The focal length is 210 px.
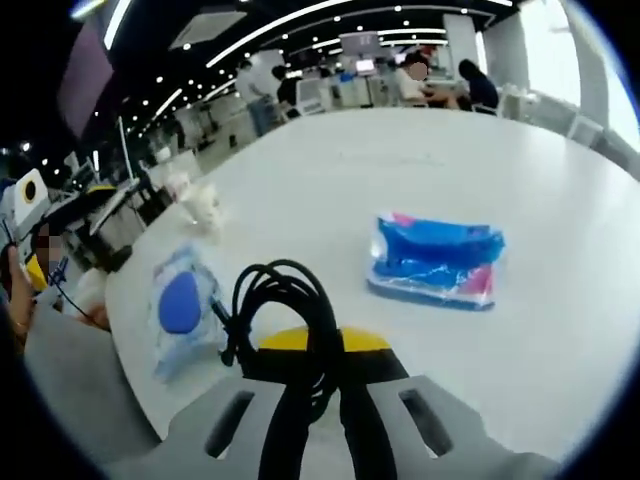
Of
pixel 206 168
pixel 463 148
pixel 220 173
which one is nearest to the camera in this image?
pixel 463 148

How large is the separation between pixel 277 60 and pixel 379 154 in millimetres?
4794

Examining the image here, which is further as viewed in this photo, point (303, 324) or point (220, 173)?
point (220, 173)

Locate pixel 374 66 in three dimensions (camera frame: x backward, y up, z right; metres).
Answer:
(-2.325, 2.494, 0.736)

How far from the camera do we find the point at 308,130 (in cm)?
73.7

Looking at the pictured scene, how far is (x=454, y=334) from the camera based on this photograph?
139mm

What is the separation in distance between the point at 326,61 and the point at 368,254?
16.628 ft

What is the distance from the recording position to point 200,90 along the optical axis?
3.46 m

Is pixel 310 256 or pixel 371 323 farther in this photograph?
pixel 310 256

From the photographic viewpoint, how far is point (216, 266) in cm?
27.8

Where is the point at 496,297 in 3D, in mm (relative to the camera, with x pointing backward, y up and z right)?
(-146, -59, 163)

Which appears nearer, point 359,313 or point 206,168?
point 359,313

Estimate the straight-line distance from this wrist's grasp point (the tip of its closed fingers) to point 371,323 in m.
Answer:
0.06

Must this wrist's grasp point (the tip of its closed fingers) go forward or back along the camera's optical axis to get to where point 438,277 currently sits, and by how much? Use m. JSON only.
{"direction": "forward", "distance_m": 0.046}

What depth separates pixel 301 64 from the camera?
2514mm

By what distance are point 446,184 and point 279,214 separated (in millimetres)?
275

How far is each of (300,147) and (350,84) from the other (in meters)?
4.21

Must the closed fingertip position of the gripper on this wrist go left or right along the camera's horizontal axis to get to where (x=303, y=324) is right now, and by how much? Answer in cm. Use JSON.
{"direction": "left", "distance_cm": 3.1}

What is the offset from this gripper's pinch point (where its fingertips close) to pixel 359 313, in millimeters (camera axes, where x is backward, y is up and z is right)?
(-54, -15, 20)

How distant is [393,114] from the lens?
27.43 inches

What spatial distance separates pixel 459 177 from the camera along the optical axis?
300mm

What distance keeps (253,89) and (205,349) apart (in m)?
3.63

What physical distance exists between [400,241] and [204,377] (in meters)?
0.24

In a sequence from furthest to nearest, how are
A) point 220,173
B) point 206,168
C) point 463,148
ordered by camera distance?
point 206,168
point 220,173
point 463,148

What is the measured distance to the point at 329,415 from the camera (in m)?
0.12

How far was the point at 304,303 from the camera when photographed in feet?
0.41

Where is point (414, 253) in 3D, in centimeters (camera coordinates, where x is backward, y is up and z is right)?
(-19.0, -1.7, 8.6)
